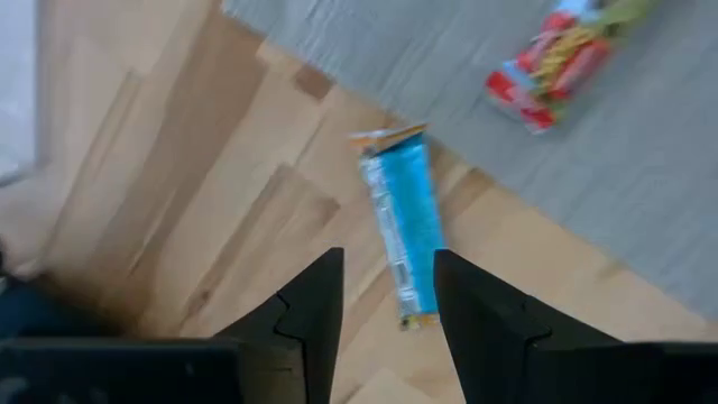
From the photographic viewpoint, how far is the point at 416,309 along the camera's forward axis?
223mm

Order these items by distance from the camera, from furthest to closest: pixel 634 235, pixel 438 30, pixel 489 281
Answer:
1. pixel 634 235
2. pixel 438 30
3. pixel 489 281

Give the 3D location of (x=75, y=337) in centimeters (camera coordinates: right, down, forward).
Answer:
(-19.2, 8.9, 24.1)

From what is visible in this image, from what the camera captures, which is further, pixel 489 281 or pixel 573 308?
pixel 573 308

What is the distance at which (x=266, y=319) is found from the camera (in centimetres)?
6.4

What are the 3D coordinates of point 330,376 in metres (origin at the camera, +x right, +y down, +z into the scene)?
(-0.007, 0.040, 0.083)

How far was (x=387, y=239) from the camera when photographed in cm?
21.1

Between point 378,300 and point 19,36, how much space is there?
0.260 meters

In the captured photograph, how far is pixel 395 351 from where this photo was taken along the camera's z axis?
0.810ft

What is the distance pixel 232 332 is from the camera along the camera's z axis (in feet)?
0.201

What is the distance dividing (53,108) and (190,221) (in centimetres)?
10.3

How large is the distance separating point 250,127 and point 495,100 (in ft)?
0.450

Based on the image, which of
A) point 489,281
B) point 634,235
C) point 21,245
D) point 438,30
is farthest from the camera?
point 21,245

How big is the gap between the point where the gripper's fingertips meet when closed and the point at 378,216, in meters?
0.109

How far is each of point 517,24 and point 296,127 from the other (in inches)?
5.04

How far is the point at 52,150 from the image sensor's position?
0.731ft

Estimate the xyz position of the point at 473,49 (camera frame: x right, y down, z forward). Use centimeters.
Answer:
(5.8, -8.0, 18.8)

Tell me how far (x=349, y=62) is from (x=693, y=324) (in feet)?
0.865

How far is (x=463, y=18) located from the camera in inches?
7.25

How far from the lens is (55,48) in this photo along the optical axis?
20.4 centimetres

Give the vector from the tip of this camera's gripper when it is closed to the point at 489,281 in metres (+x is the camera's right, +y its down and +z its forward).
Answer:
(0.019, -0.001, -0.026)

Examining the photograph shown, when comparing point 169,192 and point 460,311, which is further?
point 169,192

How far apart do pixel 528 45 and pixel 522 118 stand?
0.037 m

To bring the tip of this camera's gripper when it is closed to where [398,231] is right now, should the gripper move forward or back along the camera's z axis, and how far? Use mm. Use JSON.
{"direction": "forward", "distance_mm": 96}

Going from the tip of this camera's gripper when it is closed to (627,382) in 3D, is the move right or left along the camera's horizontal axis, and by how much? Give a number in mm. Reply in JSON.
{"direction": "right", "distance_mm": 21}

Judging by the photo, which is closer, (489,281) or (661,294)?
(489,281)

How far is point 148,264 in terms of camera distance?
0.241 meters
